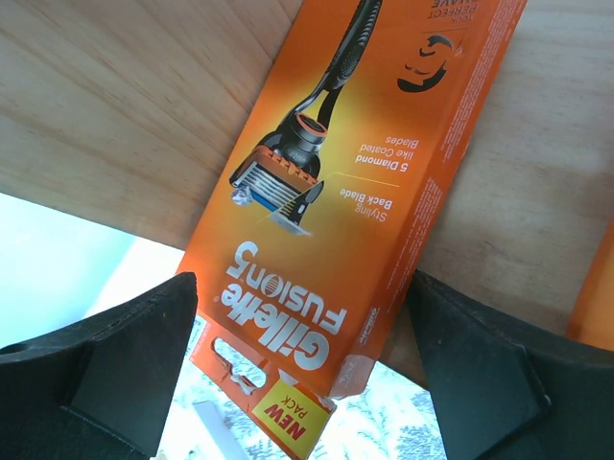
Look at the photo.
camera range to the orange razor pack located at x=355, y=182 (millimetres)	150
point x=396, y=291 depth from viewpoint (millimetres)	145
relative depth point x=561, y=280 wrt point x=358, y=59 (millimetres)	-35
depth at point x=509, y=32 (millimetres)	152
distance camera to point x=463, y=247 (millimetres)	148
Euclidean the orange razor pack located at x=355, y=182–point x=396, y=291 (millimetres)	46
